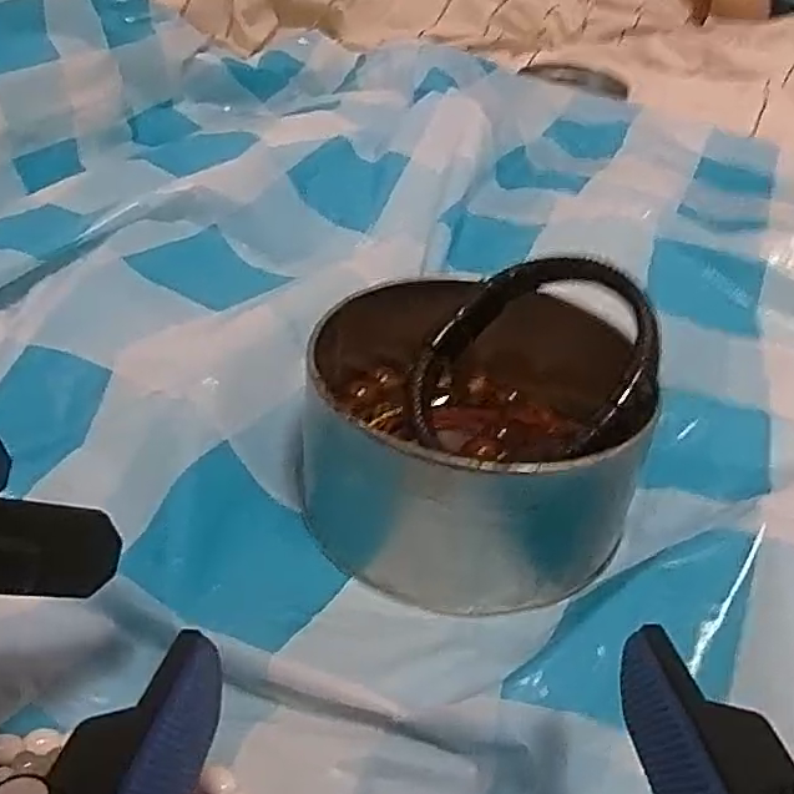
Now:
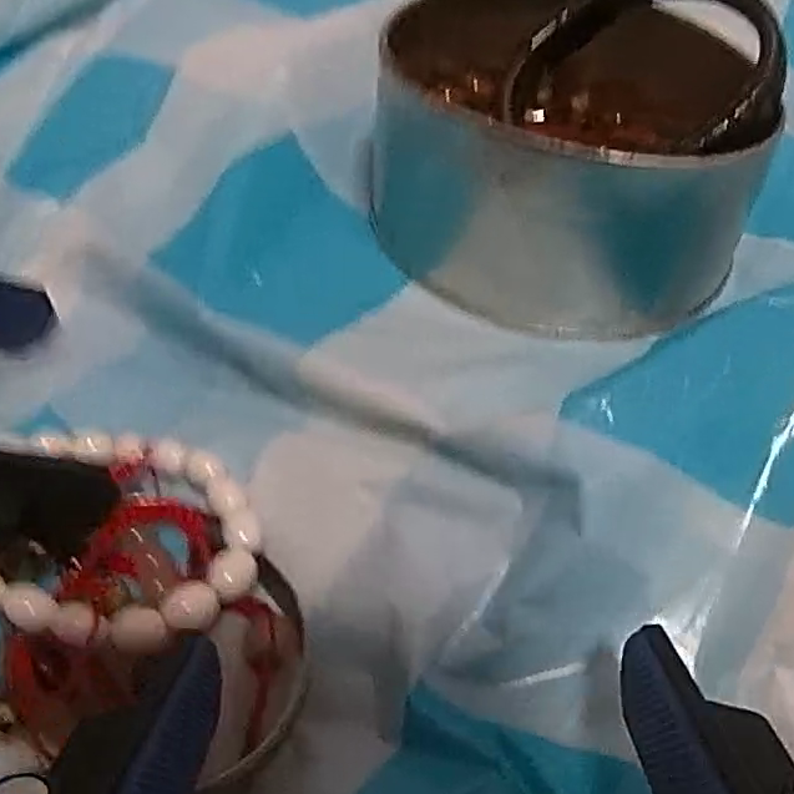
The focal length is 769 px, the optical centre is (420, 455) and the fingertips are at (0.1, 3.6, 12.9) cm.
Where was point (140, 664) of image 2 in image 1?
out of view
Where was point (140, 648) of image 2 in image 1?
out of view
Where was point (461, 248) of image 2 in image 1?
[391, 548]
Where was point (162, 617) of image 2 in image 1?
out of view
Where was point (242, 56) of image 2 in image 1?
[168, 355]
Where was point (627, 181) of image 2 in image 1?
[533, 484]
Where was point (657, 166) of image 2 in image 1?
[558, 470]
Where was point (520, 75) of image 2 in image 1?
[426, 373]
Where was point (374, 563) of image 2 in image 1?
out of view
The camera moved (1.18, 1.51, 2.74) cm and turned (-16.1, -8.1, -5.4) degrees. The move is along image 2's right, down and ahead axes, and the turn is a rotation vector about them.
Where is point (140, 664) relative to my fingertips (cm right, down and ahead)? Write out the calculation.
In image 1: out of view, so can't triangulate
Depth by eye ≈ 12.0 cm
Right of the camera ≈ -4.7 cm
Down from the camera ≈ 3.5 cm
From the fingertips = (right, down, depth) − fingertips = (-4.7, 3.5, 12.0) − (0.1, 3.6, 12.9) = (-4.8, -0.1, -0.9) cm
Would the fingertips close on that exact spot? maybe
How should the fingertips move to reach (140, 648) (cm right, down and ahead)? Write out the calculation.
In image 1: out of view, so can't triangulate
Depth by eye ≈ 12.1 cm
Right of the camera ≈ -4.7 cm
Down from the camera ≈ 3.3 cm
From the fingertips = (right, down, depth) − fingertips = (-4.7, 3.3, 12.1) − (0.1, 3.6, 12.9) = (-4.8, -0.3, -0.8) cm
Would the fingertips close on that exact spot? maybe
